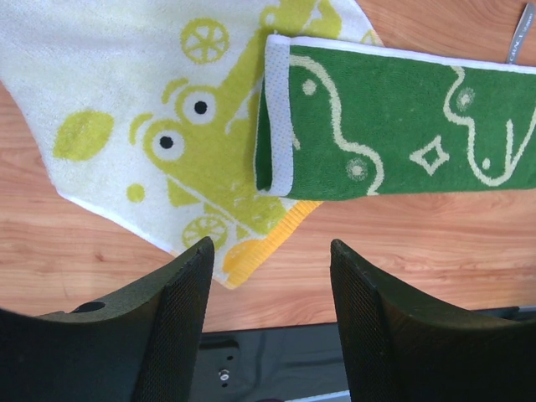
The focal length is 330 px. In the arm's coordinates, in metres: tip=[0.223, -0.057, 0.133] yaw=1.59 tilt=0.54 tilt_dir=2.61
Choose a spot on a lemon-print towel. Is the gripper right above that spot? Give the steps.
Lemon-print towel: pixel (135, 92)
Where the gripper would land: (225, 169)
Offset right in the picture: about -0.057 m
Offset up in the picture: about 0.060 m
Picture right, in the arm's axes = (cos(yaw), sin(yaw)) = (cos(1.59), sin(1.59)) = (-0.019, 1.000)
Picture up, in the arm's axes = (-sin(yaw), cos(yaw)) = (-1.000, -0.019)
Move = offset right * picture right + offset up * picture up = -0.057 * (-0.019, 1.000) + 0.060 * (-1.000, -0.019) = (-0.059, -0.058) m
Goal = tip + move = (0.223, -0.057) + (-0.059, -0.058) = (0.164, -0.115) m
Length of the move = sqrt((-0.059)^2 + (-0.058)^2) = 0.083 m
Lined up (within 0.02 m)? 0.083 >= 0.02, so no
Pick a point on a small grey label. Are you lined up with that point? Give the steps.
Small grey label: pixel (520, 38)
Where the gripper would land: (225, 169)
Offset right in the picture: about 0.271 m
Offset up in the picture: about 0.100 m
Picture right, in the arm's axes = (cos(yaw), sin(yaw)) = (cos(1.59), sin(1.59)) = (-0.019, 1.000)
Picture up, in the arm's axes = (-sin(yaw), cos(yaw)) = (-1.000, -0.019)
Move = offset right * picture right + offset up * picture up = 0.271 * (-0.019, 1.000) + 0.100 * (-1.000, -0.019) = (-0.105, 0.269) m
Goal = tip + move = (0.223, -0.057) + (-0.105, 0.269) = (0.118, 0.212) m
Length of the move = sqrt((-0.105)^2 + 0.269^2) = 0.289 m
Lined up (within 0.02 m)? 0.289 >= 0.02, so no
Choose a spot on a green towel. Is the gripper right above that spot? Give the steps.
Green towel: pixel (360, 121)
Where the gripper would land: (225, 169)
Offset right in the picture: about 0.110 m
Offset up in the picture: about 0.035 m
Picture right, in the arm's axes = (cos(yaw), sin(yaw)) = (cos(1.59), sin(1.59)) = (-0.019, 1.000)
Picture up, in the arm's axes = (-sin(yaw), cos(yaw)) = (-1.000, -0.019)
Move = offset right * picture right + offset up * picture up = 0.110 * (-0.019, 1.000) + 0.035 * (-1.000, -0.019) = (-0.037, 0.109) m
Goal = tip + move = (0.223, -0.057) + (-0.037, 0.109) = (0.186, 0.052) m
Length of the move = sqrt((-0.037)^2 + 0.109^2) = 0.115 m
Lined up (within 0.02 m)? 0.115 >= 0.02, so no
